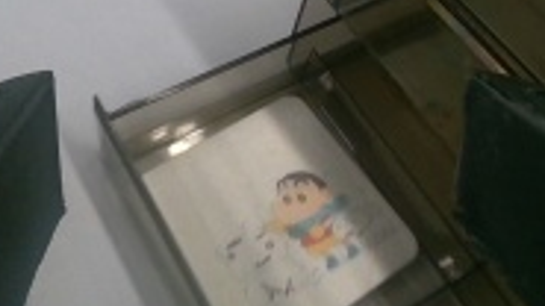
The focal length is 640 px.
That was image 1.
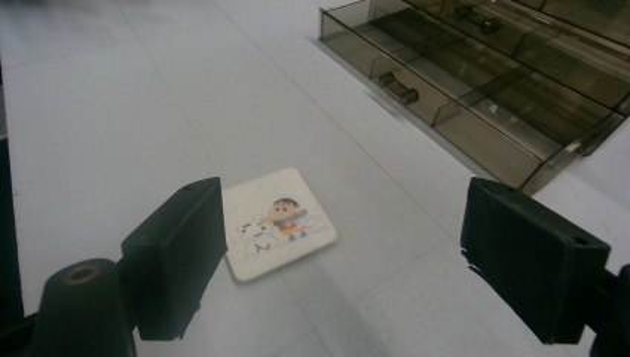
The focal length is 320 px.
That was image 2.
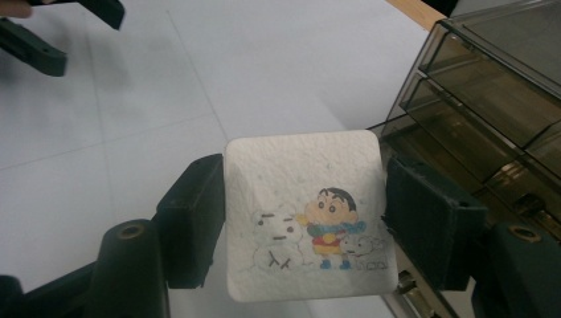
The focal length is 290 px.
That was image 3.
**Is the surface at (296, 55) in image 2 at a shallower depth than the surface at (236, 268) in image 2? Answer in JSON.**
{"result": false}

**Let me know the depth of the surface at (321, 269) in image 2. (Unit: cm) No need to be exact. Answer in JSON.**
{"result_cm": 17}

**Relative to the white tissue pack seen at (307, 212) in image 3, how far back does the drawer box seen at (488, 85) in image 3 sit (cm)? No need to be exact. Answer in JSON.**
{"result_cm": 7}

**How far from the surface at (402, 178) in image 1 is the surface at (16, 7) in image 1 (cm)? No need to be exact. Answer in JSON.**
{"result_cm": 13}

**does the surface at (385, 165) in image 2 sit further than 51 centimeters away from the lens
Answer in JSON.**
{"result": false}

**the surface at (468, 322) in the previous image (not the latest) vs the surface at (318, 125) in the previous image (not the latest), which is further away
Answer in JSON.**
{"result": "surface at (318, 125) in the previous image (not the latest)"}

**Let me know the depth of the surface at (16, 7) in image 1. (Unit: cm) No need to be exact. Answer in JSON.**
{"result_cm": 20}

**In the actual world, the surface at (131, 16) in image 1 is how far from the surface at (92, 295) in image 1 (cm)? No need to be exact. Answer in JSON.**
{"result_cm": 9}

